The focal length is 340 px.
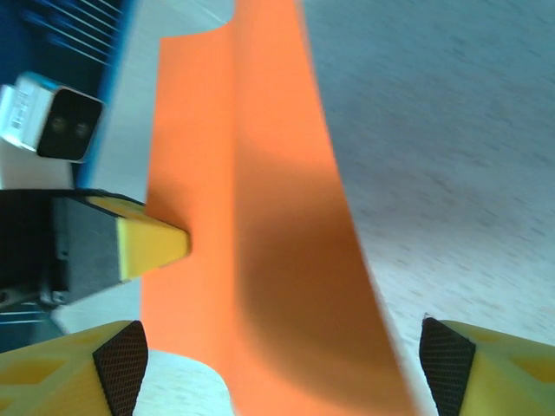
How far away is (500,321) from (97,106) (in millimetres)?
281

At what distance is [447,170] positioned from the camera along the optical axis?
0.234m

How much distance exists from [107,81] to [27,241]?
0.597m

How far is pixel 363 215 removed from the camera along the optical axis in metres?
0.269

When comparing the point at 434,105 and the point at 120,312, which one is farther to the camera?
the point at 120,312

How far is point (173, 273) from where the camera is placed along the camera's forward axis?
0.663 ft

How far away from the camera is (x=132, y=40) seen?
61.8 centimetres

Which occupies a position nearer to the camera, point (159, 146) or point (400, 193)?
point (159, 146)

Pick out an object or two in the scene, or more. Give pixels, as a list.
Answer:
- paper (260,217)

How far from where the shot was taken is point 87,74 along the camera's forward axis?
2.192 feet

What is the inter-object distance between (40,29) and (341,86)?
0.607 m

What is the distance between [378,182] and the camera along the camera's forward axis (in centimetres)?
26.5

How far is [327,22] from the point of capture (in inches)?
12.80

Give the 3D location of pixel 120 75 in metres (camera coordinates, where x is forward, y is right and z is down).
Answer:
(0.622, -0.292, -0.251)

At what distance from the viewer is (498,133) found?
218 mm

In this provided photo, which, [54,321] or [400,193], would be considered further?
[54,321]

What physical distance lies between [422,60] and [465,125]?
0.065 metres

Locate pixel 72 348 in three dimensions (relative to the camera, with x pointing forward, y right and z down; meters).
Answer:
(0.072, -0.044, 0.029)
